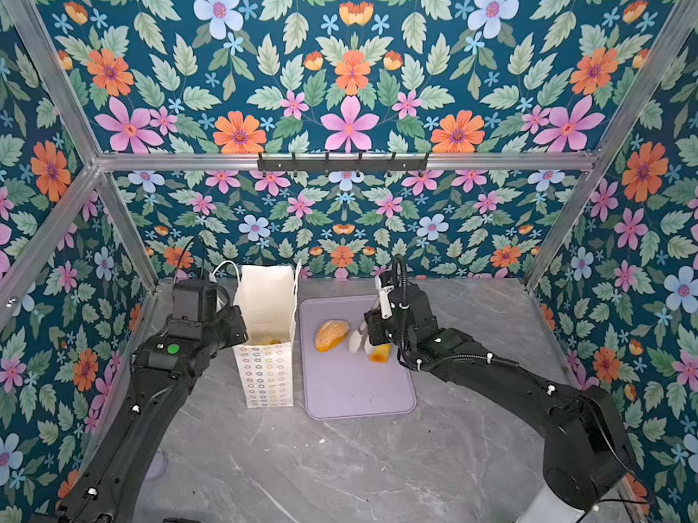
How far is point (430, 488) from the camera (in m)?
0.85
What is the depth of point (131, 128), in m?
0.91
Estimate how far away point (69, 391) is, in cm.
90.2
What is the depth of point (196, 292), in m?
0.56
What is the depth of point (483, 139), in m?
0.92
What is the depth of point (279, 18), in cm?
73.4
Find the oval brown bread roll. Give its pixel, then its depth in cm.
(330, 333), 104.1 cm
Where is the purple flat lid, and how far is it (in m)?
(159, 465), 0.860 m
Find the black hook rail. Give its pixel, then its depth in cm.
(293, 164), 93.7 cm
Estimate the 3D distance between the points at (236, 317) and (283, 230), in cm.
50.9
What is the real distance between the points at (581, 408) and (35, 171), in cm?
101.9
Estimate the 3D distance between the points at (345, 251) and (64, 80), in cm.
76.3
